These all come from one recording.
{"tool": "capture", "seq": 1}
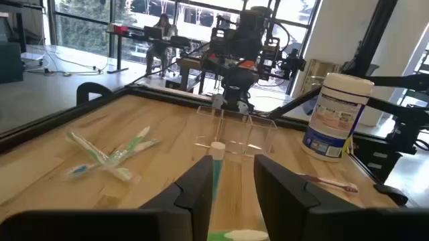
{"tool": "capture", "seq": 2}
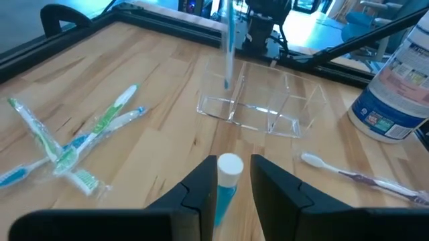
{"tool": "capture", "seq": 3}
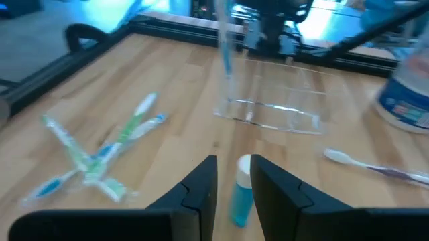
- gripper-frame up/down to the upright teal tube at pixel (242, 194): Down: 72 millimeters.
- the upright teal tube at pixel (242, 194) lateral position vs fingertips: Right: 13 millimeters.
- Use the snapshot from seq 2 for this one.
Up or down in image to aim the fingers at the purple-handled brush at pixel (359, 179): Down.
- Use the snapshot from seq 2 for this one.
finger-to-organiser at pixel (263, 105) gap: 312 millimeters.
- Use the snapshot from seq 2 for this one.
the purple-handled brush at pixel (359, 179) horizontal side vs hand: Right.
